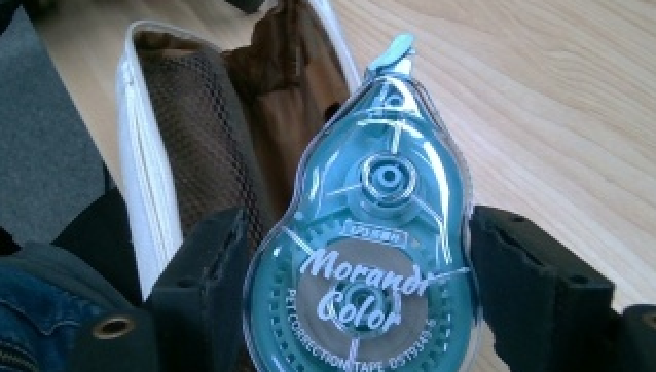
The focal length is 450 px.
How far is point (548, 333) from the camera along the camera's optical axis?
0.071 meters

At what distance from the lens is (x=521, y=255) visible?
0.078m

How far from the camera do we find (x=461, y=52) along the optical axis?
301 mm

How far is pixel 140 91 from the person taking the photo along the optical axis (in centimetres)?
19.2

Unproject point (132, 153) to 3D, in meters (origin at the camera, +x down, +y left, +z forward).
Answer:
(-0.014, 0.081, 0.185)

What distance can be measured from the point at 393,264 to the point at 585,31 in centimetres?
28.4

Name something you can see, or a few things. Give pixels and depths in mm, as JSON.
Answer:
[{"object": "case", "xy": [194, 114], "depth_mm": 215}, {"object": "teal correction tape dispenser", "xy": [362, 288], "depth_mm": 88}]

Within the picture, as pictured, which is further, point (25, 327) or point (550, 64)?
point (550, 64)

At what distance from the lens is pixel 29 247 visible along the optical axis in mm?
360

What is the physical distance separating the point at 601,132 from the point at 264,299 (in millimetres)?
250

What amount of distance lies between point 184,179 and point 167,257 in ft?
0.175

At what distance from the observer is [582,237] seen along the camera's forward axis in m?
0.237

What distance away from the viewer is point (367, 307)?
8.8 cm

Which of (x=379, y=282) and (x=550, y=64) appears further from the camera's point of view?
(x=550, y=64)

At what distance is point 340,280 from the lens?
0.089m

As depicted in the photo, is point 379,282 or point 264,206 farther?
point 264,206

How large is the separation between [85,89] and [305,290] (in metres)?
0.307

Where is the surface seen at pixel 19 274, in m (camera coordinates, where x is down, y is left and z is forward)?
(0.059, 0.204, 0.288)
